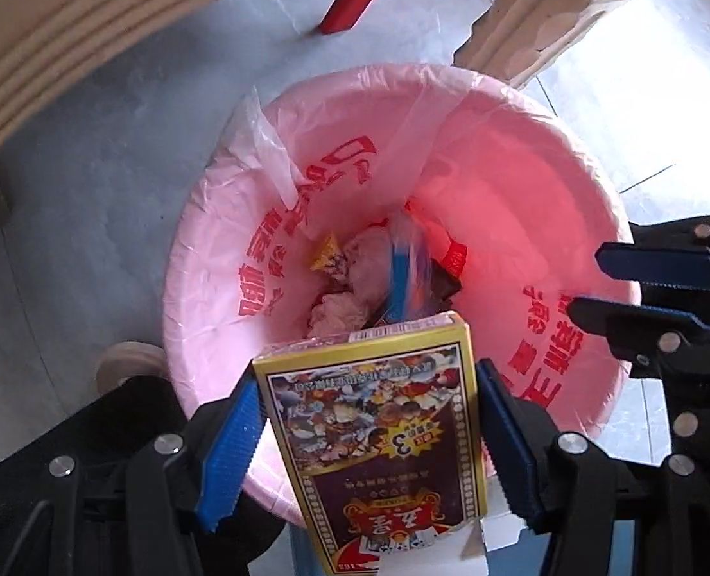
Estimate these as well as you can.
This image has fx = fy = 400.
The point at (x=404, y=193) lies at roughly 0.331 metres from the camera.
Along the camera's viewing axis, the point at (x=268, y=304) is 0.290 metres out.
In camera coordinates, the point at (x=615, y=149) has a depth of 0.471 metres.
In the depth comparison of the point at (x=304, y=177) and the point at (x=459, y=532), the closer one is the point at (x=459, y=532).
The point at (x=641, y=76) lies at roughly 0.468 metres from the camera.
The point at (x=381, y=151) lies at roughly 0.245 metres from the camera.
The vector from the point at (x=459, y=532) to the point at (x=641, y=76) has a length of 0.724 metres.
